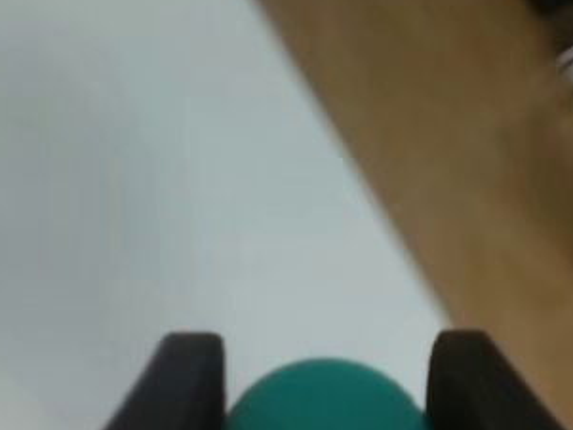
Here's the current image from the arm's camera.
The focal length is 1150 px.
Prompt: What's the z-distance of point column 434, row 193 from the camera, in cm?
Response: Roughly 269cm.

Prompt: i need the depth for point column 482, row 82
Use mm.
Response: Its depth is about 3282mm.

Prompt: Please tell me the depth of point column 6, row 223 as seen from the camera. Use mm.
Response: The depth is 501mm.

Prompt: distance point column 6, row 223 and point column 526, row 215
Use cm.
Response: roughly 267cm

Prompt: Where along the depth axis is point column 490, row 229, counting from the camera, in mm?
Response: Roughly 2840mm from the viewpoint.

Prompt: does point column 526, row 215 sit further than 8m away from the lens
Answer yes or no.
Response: No

